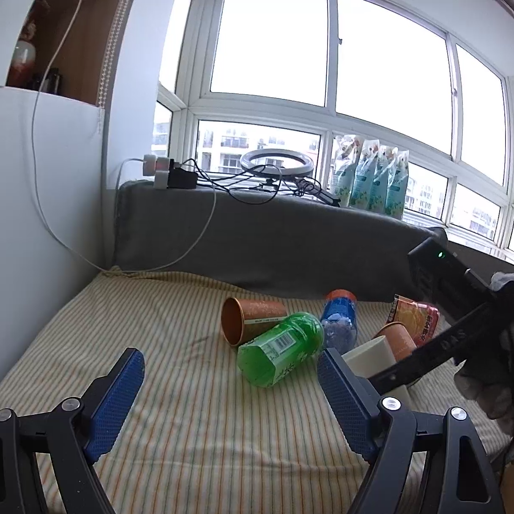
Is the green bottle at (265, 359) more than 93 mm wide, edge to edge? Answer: nope
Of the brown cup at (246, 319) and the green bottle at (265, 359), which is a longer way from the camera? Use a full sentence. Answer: Between the green bottle at (265, 359) and the brown cup at (246, 319), the one that lies farther from the camera is the brown cup.
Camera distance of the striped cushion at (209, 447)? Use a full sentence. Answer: The distance from the camera to the striped cushion at (209, 447) is 21.8 cm.
